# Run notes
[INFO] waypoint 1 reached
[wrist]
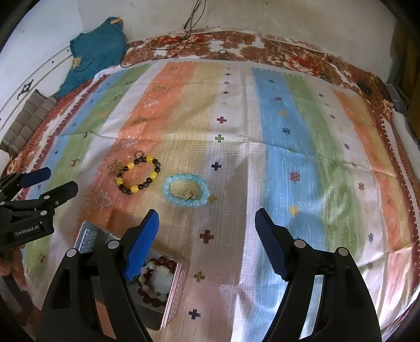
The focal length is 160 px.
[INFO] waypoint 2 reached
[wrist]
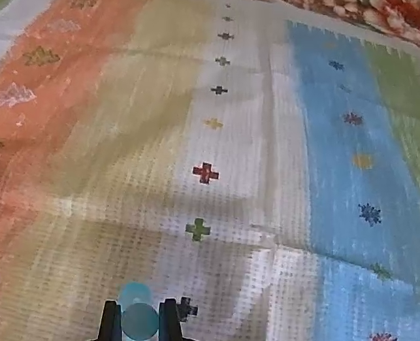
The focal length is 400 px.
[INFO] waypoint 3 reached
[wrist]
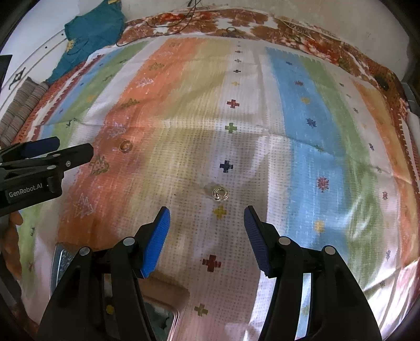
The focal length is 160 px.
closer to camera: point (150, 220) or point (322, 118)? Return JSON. {"estimate": "point (150, 220)"}
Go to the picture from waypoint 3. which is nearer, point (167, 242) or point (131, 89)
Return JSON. {"estimate": "point (167, 242)"}
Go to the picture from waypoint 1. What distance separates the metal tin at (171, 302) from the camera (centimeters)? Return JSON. {"estimate_cm": 11.9}
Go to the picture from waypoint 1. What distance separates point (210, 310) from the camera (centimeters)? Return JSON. {"estimate_cm": 14.8}
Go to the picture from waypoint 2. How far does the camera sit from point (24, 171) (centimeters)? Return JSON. {"estimate_cm": 28.7}
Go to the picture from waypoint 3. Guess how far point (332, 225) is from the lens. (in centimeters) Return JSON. {"estimate_cm": 16.0}
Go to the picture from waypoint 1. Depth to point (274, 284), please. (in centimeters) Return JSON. {"estimate_cm": 16.7}
